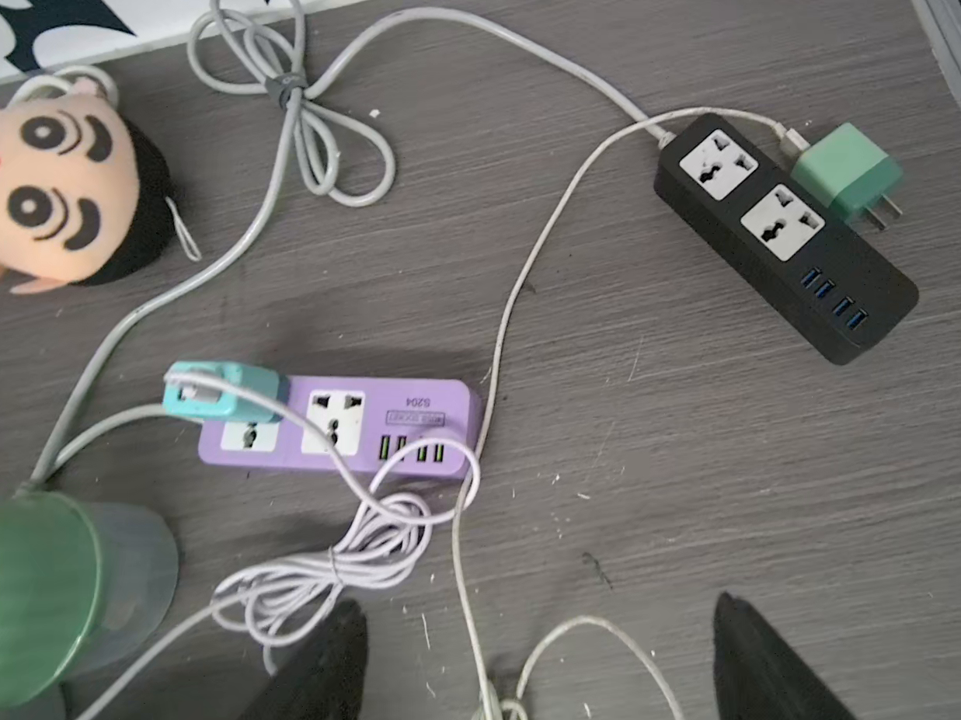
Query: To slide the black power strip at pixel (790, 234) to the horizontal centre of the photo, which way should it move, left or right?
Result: left
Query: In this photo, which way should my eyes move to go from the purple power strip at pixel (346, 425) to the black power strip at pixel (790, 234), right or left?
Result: right
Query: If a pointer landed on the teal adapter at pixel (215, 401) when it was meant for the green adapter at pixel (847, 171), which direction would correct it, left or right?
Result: right
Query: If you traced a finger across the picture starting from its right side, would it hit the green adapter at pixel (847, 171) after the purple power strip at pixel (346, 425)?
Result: no
